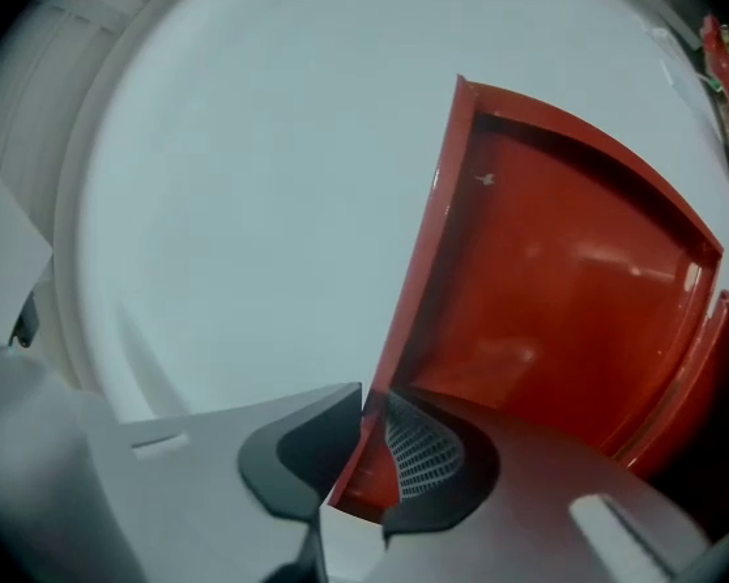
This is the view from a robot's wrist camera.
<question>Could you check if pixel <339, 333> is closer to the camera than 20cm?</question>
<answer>yes</answer>
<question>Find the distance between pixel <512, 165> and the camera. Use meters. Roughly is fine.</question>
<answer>0.09m.</answer>
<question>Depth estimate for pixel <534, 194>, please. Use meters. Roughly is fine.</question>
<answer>It's 0.09m away.</answer>
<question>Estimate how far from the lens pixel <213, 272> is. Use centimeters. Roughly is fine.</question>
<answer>Estimated at 11cm.</answer>
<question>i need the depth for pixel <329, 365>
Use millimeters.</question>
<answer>113mm, roughly.</answer>
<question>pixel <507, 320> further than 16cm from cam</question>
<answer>no</answer>
